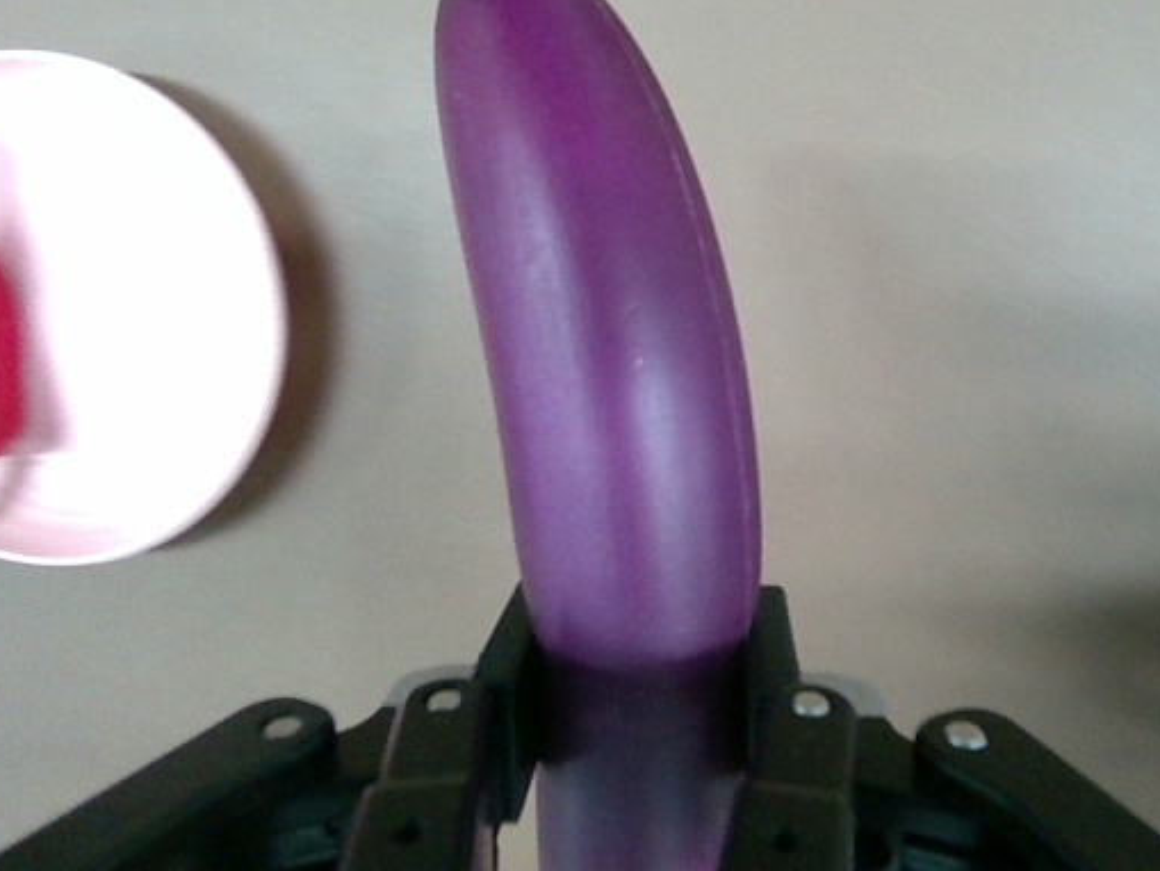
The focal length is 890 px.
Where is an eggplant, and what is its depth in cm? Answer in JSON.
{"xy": [609, 370], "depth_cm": 11.7}
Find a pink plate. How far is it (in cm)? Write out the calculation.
Location: (128, 327)
Edges: (128, 76), (128, 555)
Size in the image = 555 - 76 = 479 px
Actual size ≈ 18.4 cm
Distance = focal length × actual size / size in the image = 890 × 18.4 / 479 = 34.2 cm
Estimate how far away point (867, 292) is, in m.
0.334
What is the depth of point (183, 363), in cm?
35.3
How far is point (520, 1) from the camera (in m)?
0.122
